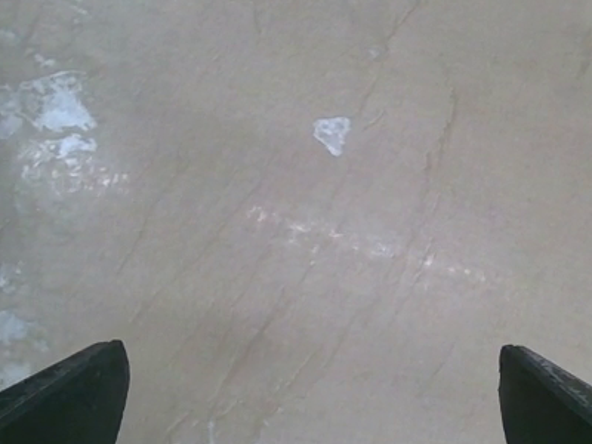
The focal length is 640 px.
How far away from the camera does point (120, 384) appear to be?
145 mm

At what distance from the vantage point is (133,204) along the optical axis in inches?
10.55

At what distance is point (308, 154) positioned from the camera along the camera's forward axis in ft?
0.927

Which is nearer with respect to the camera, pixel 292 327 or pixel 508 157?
pixel 292 327

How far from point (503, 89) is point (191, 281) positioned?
0.171 metres

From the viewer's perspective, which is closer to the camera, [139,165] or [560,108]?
[139,165]

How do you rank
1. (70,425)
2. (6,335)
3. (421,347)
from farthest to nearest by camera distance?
(421,347) → (6,335) → (70,425)

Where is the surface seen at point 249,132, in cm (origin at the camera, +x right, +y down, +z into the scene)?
(-1.9, -3.8, 27.8)

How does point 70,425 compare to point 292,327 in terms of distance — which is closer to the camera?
point 70,425

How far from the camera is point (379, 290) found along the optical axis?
28.6 centimetres

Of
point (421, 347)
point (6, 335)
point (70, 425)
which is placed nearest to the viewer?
point (70, 425)

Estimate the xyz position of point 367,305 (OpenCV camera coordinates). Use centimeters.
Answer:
(3.3, 3.8, 28.5)

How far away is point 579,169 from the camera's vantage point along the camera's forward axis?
1.008 feet

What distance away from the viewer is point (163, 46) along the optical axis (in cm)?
27.3

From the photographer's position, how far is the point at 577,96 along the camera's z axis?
12.16 inches

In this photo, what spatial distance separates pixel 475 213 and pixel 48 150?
18.8 centimetres

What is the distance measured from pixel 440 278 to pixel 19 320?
0.588 feet

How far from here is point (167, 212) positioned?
0.887ft

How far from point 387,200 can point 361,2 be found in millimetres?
90

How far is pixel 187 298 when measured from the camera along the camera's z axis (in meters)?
0.270

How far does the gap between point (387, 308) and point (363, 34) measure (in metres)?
0.124

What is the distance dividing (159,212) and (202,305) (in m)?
0.043

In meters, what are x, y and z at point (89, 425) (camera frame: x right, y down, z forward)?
(-0.040, 0.040, 0.126)
